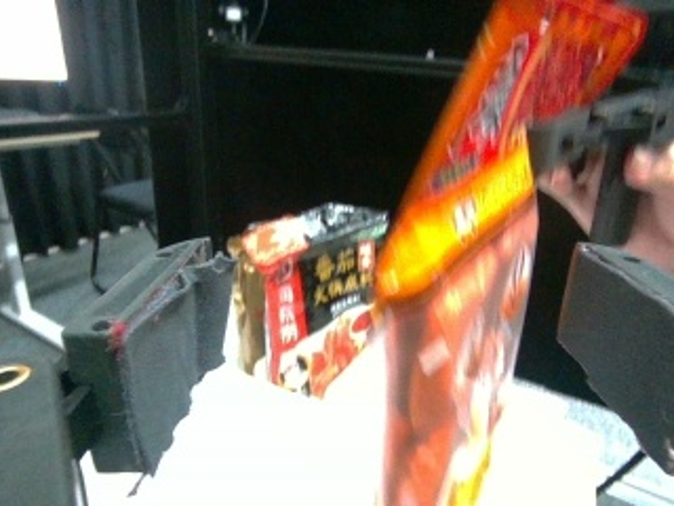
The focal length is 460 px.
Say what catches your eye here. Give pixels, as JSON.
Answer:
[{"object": "orange bag", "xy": [470, 262]}]

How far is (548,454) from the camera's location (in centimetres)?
45.0

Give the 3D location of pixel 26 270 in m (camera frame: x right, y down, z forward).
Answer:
(-1.442, 0.083, 2.144)

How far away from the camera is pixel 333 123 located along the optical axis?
1.290m

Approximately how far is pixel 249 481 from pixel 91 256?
2.276 m

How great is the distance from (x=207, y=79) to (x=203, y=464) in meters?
1.263

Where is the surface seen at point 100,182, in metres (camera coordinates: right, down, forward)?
(-1.234, -0.368, 2.403)

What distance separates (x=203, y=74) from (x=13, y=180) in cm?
125.2

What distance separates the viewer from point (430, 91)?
3.738 ft

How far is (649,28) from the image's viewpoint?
0.235 metres

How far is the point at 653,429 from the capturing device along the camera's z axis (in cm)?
7.5

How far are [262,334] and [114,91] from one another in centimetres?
231.8

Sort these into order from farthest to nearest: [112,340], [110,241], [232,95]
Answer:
[110,241] > [232,95] > [112,340]

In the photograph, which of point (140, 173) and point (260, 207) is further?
point (140, 173)

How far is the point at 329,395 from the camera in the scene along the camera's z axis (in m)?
0.458

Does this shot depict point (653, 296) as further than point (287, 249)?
No

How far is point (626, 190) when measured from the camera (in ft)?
0.877

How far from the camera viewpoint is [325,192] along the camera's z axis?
1.367 m
